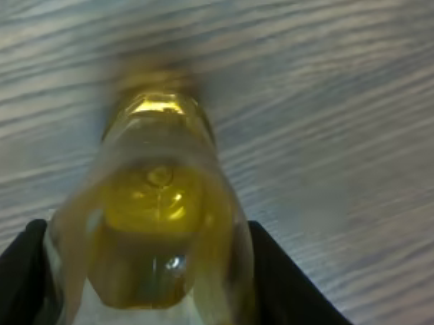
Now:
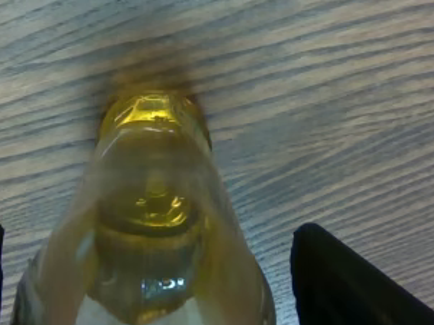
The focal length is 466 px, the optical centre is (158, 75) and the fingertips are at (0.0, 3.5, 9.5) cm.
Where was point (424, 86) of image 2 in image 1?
[361, 38]
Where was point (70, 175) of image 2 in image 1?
[45, 120]
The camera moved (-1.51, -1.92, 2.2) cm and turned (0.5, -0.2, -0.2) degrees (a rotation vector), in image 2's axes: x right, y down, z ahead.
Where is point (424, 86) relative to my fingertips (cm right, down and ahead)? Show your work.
Match in image 1: (361, 38)
Lens distortion: small
Corrected for the turn = (361, 38) rotated by (-0.5, 0.2, 0.2) degrees = (363, 43)
Disparity in x = 363 − 424 = -61 px
Pixels from centre = 363 − 158 = 205 px
Depth = (focal length × move right − pixels from centre × move ahead) ÷ disparity = (466 × (-1.51) − 205 × 2.2) ÷ (-61) = (-703.66 − 451) ÷ (-61) = -1154.66 ÷ (-61) = 18.9 cm
Right of the camera = (x − centre x) × depth ÷ focal length = (424 − 158) × 18.9 ÷ 466 = 10.8 cm
Down from the camera = (y − centre y) × depth ÷ focal length = (86 − 75) × 18.9 ÷ 466 = 0.4 cm
Offset = (right, down, depth) − fingertips = (10.8, 0.4, 18.9) − (0.0, 3.5, 9.5) = (10.8, -3.1, 9.4) cm
Is that point where the fingertips would close? no
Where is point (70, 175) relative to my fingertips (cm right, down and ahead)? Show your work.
Match in image 1: (45, 120)
Lens distortion: small
Corrected for the turn = (45, 120) rotated by (-0.5, 0.2, 0.2) degrees = (46, 124)
Disparity in y = 124 − 175 = -51 px
Pixels from centre = 124 − 75 = 49 px
Depth = (focal length × move down − pixels from centre × move ahead) ÷ disparity = (466 × (-1.92) − 49 × 2.2) ÷ (-51) = (-894.72 − 107.8) ÷ (-51) = -1002.52 ÷ (-51) = 19.7 cm
Right of the camera = (x − centre x) × depth ÷ focal length = (70 − 158) × 19.7 ÷ 466 = -3.7 cm
Down from the camera = (y − centre y) × depth ÷ focal length = (175 − 75) × 19.7 ÷ 466 = 4.2 cm
Offset = (right, down, depth) − fingertips = (-3.7, 4.2, 19.7) − (0.0, 3.5, 9.5) = (-3.7, 0.7, 10.2) cm
Is that point where the fingertips would close? no
